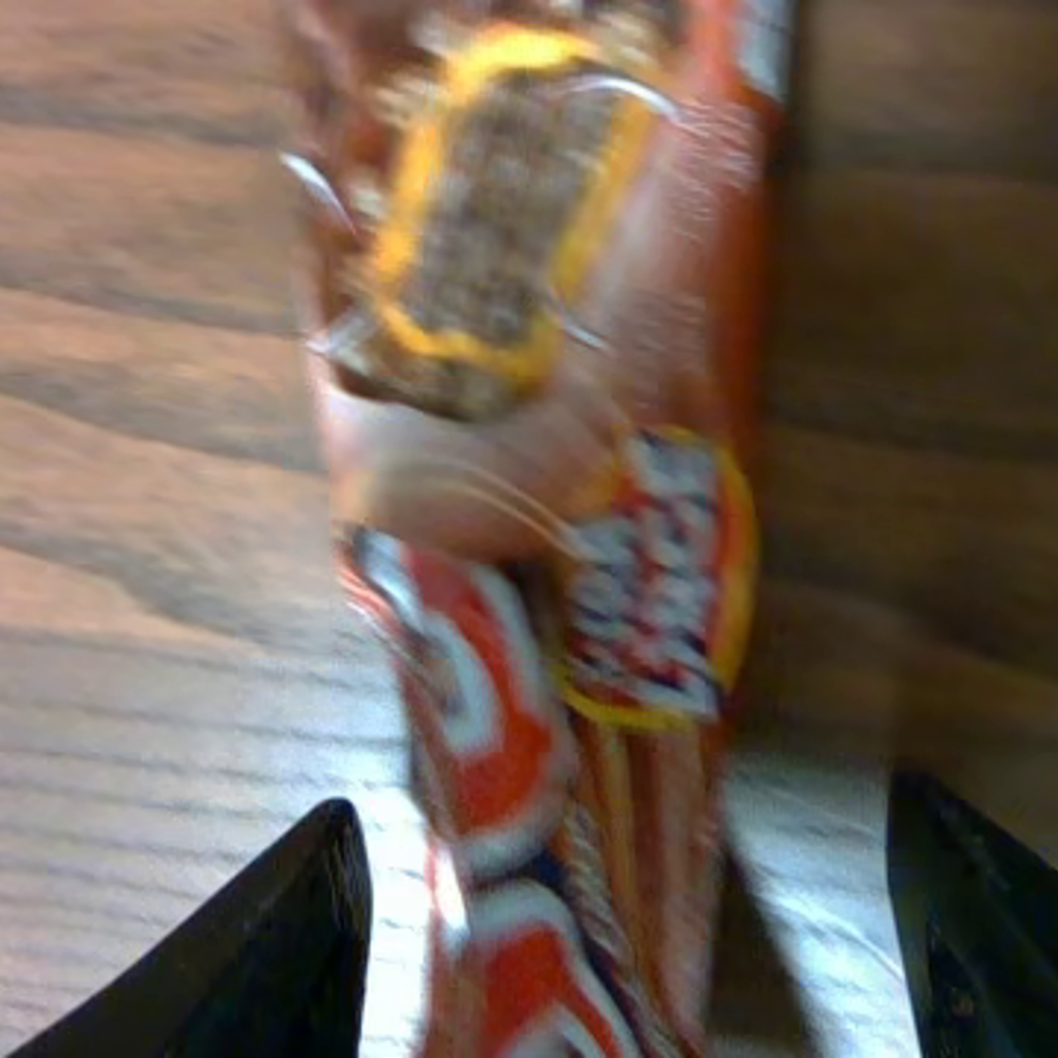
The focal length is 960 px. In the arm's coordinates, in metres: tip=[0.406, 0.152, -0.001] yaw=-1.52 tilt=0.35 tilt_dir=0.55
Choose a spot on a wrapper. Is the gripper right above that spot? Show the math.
Wrapper: at (530, 633)
Where the gripper would land: (600, 874)
Gap right in the image ≈ -0.004 m
Gap up in the image ≈ 0.027 m
Image right, in the arm's axes = (cos(yaw), sin(yaw)) = (cos(-1.52), sin(-1.52)) = (0.051, -0.999)
Image up, in the arm's axes = (-sin(yaw), cos(yaw)) = (0.999, 0.051)
Move = gap right × image right + gap up × image up = -0.004 × (0.051, -0.999) + 0.027 × (0.999, 0.051) = (0.027, 0.005) m
Goal = tip + move = (0.406, 0.152) + (0.027, 0.005) = (0.433, 0.157) m
Distance to move = √(0.027² + 0.005²) = 0.027 m
Lined up (within 0.02 m)? 0.027 ≥ 0.02, so no
